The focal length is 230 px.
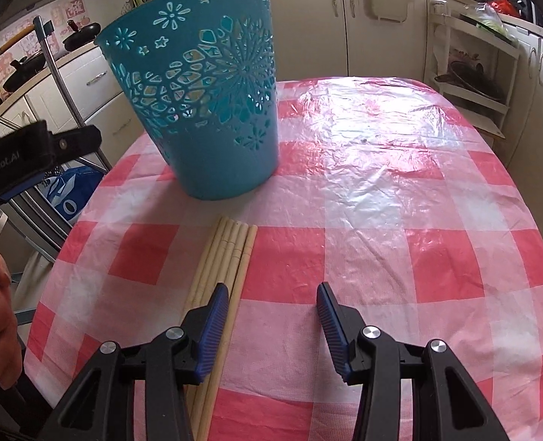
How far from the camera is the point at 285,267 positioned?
0.163 metres

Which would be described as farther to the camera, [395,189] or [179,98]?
[395,189]

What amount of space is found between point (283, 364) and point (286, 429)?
4.3 centimetres

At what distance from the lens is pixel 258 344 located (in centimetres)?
13.1

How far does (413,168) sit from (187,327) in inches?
9.44

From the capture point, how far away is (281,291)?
15.2 cm

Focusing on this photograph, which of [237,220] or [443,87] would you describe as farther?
[443,87]

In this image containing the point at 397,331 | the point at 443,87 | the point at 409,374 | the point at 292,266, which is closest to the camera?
the point at 409,374

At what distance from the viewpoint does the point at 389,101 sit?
0.992 ft

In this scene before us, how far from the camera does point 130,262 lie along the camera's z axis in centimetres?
18.5

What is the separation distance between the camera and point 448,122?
0.253 metres

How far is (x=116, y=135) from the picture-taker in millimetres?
993

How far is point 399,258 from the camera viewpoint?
0.493 feet

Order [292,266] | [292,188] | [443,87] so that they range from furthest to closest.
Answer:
[443,87], [292,188], [292,266]

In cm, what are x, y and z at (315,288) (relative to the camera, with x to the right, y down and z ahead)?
(3.0, 4.5, 14.9)

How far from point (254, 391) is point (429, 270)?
0.145m

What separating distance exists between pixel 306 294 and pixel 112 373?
0.123m

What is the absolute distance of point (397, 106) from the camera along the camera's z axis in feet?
0.956

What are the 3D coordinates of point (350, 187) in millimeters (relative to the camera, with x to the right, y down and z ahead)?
(72, -30, 201)

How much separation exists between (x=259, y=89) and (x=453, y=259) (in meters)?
0.198

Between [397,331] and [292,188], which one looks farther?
[292,188]

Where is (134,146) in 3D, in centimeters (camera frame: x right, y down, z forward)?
(-23.7, -13.2, 33.8)

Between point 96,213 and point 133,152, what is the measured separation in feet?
0.425
